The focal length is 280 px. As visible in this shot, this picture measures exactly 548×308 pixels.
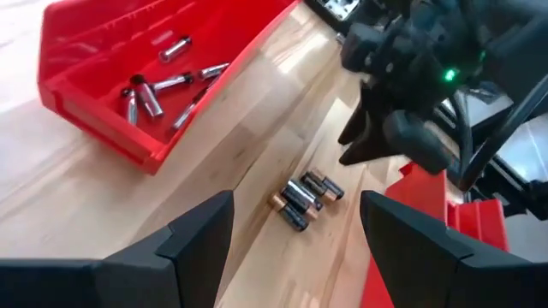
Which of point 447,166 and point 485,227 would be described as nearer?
point 447,166

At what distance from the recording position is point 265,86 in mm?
387

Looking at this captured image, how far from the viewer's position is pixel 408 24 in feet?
0.779

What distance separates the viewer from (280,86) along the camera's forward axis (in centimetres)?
40.3

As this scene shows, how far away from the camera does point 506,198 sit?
656 mm

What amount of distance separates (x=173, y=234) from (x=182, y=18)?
0.309 meters

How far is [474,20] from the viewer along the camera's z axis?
0.669ft

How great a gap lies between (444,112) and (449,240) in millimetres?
692

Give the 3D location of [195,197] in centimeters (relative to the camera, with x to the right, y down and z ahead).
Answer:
(-7.4, 3.8, 25.6)

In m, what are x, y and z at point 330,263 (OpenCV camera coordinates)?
(0.059, 0.115, 0.298)

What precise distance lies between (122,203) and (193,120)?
0.102 m

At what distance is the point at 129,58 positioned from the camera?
261mm

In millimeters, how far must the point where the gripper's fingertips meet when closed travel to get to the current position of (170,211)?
166

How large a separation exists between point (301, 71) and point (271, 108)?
121 mm

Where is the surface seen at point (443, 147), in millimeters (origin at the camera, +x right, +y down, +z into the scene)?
(132, -7, 216)

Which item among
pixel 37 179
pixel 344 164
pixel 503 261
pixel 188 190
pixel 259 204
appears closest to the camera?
pixel 503 261

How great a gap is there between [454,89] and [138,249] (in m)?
0.269

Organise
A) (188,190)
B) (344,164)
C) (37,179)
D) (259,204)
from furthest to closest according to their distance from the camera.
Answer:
(344,164) > (259,204) > (188,190) > (37,179)

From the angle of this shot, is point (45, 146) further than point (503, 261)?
Yes

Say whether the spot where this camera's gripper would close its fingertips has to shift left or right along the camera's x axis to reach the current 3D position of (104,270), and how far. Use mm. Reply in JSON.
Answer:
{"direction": "left", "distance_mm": 33}

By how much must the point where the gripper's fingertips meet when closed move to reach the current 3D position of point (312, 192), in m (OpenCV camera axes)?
(0.034, 0.025, 0.221)

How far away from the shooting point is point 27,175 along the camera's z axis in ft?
0.653

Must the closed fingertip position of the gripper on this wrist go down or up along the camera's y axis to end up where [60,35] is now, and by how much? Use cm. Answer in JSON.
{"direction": "up", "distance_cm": 9.6}

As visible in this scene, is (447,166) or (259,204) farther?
(259,204)

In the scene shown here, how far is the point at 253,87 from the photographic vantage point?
37.2 centimetres

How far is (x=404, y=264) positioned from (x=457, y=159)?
567mm

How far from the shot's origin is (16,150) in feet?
0.665
